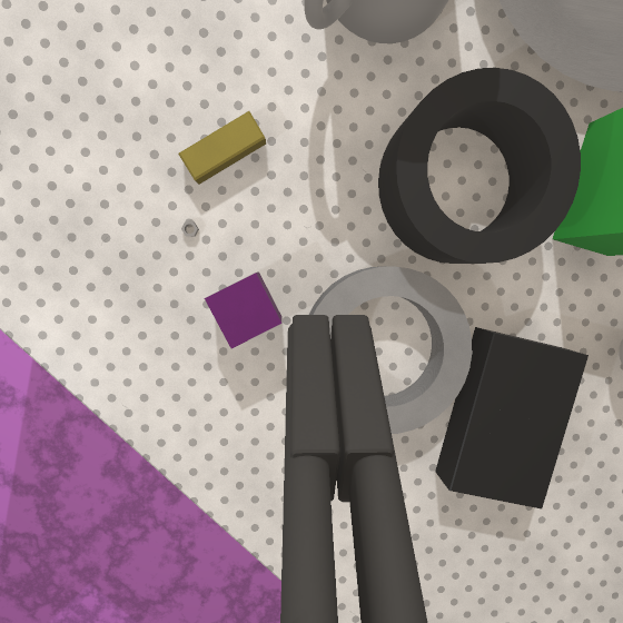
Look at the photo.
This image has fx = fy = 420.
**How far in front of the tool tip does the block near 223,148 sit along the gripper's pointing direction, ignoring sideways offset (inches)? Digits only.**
7.3

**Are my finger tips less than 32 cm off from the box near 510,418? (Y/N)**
Y

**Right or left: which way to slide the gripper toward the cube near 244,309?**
left

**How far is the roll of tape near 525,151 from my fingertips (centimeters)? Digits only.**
22.9

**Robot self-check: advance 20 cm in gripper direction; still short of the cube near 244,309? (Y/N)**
N

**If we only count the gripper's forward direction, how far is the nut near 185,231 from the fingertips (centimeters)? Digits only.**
16.3

